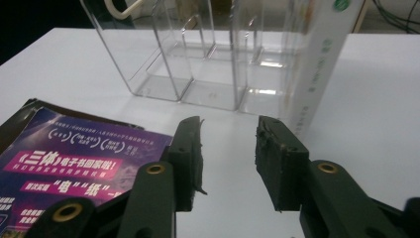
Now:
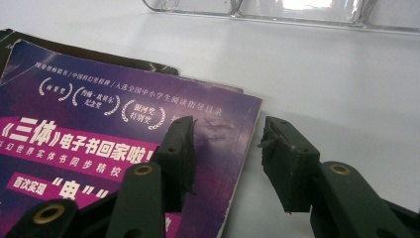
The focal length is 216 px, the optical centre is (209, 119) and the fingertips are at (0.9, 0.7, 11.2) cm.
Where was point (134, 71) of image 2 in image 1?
[110, 125]
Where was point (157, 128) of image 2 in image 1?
[119, 152]
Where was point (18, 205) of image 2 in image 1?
[28, 198]
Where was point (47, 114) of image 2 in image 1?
[52, 148]
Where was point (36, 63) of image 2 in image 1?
[48, 121]
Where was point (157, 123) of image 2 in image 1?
[119, 149]
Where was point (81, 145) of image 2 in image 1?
[74, 163]
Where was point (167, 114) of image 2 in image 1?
[126, 145]
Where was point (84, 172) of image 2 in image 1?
[75, 176]
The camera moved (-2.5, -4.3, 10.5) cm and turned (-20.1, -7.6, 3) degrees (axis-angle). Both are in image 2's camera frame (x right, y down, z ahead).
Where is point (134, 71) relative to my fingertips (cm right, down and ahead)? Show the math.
Same point in image 1: (110, 125)
Lens distortion: small, but the shift is too small to rely on once the turn is undone
Depth by eye ~ 14.2 cm
Right of the camera = (x - centre x) * depth / focal length = (134 - 209) * 14.2 / 216 = -4.9 cm
Down from the camera = (y - centre y) * depth / focal length = (71 - 119) * 14.2 / 216 = -3.2 cm
Offset = (right, down, depth) - fingertips = (-4.9, -3.2, 14.2) - (0.9, 0.7, 11.2) = (-5.8, -3.9, 3.0) cm
Between the fingers? no
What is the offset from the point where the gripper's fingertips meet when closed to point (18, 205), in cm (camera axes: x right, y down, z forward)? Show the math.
Same point in image 1: (28, 198)
Lens distortion: small
With the camera's turn undone = (28, 198) rotated by (20.1, 7.6, -3) degrees = (83, 123)
Disparity in y = 123 - 205 = -82 px
Pixels from centre = 123 - 119 = 4 px
Depth = (focal length * move down - pixels from centre * move ahead) / disparity = (216 * (-4.3) - 4 * 10.5) / (-82) = (-928.8 - 42) / (-82) = -970.8 / (-82) = 11.8 cm
Right of the camera ~ -10.6 cm
Down from the camera ~ 4.7 cm
Offset = (right, down, depth) - fingertips = (-10.6, 4.7, 11.8) - (0.9, 0.7, 11.2) = (-11.5, 4.0, 0.6) cm
Between the fingers? no
